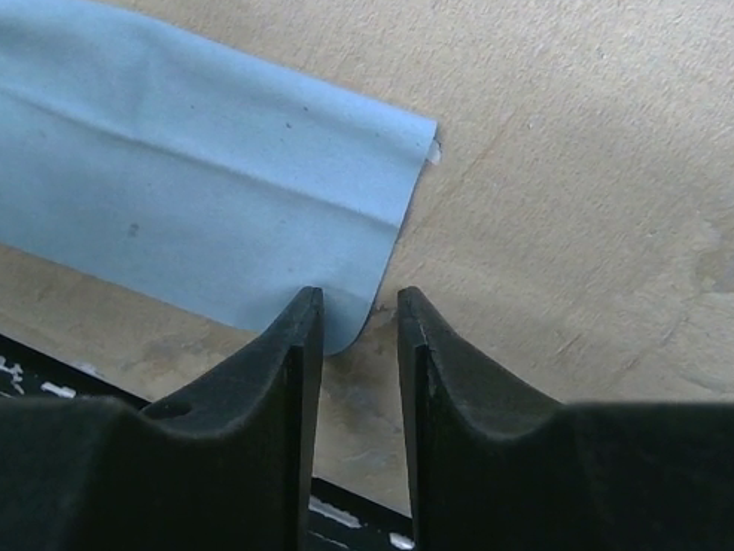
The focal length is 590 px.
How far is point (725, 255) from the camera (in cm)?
14.5
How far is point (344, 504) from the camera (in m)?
0.168
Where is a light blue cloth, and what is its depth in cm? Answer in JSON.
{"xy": [183, 170], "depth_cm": 14.6}
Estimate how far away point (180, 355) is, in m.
0.160
